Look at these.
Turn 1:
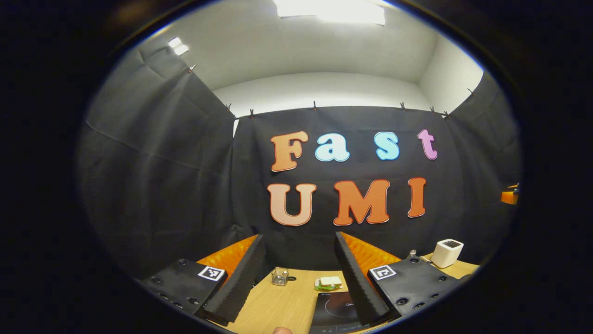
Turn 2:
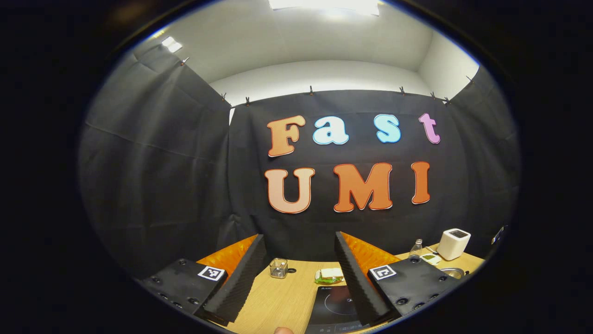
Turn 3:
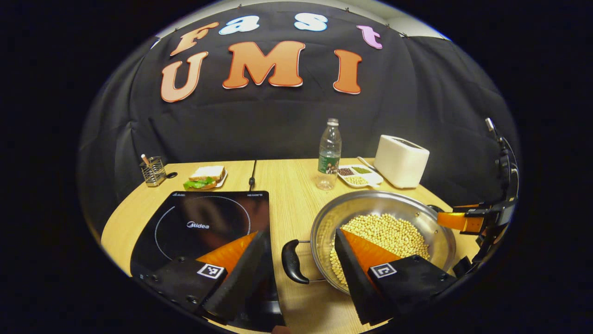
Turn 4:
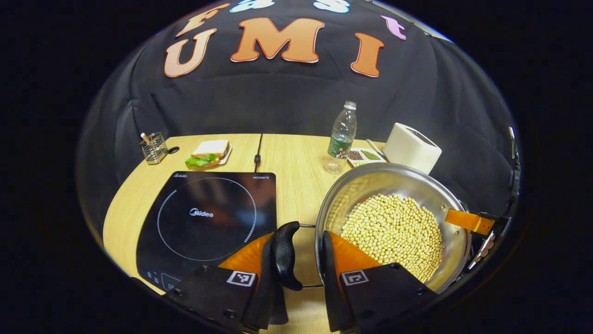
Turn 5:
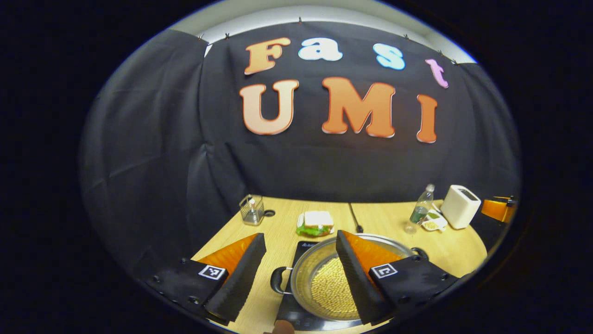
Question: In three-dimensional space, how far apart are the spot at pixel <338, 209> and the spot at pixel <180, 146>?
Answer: 0.813 m

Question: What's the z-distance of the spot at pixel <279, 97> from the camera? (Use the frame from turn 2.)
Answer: 1.104 m

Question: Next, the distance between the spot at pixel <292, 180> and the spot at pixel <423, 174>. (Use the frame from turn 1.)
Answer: 0.906 m

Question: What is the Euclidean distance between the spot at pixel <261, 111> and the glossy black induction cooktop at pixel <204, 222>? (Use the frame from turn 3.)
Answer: 0.516 m

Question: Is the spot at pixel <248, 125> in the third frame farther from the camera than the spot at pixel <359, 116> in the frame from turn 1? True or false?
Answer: false

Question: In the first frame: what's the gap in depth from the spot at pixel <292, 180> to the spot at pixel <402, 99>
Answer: 0.560 m

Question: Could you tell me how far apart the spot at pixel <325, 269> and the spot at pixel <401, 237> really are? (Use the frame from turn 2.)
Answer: 0.521 m

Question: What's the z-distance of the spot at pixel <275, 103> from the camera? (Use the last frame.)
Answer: 0.637 m

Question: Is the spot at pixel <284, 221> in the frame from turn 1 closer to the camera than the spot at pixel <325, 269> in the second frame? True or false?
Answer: false

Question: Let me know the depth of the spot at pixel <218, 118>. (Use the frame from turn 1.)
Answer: 0.930 m

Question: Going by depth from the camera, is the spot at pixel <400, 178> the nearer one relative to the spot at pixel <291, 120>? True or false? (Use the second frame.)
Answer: true

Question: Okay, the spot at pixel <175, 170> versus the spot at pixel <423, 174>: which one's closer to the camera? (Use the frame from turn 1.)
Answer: the spot at pixel <175, 170>

